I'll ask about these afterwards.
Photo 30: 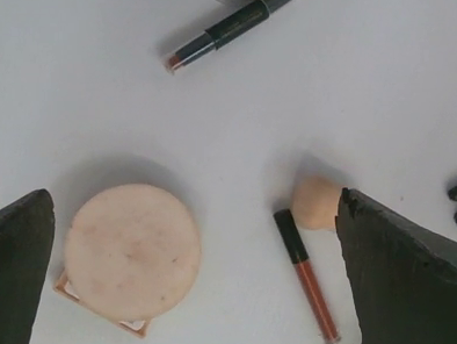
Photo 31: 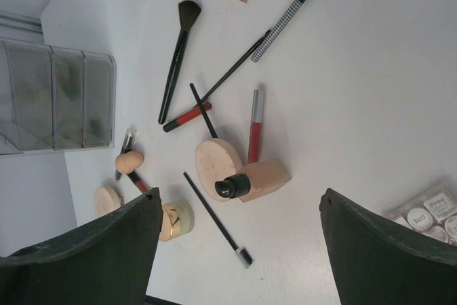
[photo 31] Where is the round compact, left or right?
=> Right.
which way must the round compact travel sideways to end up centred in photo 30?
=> Right.
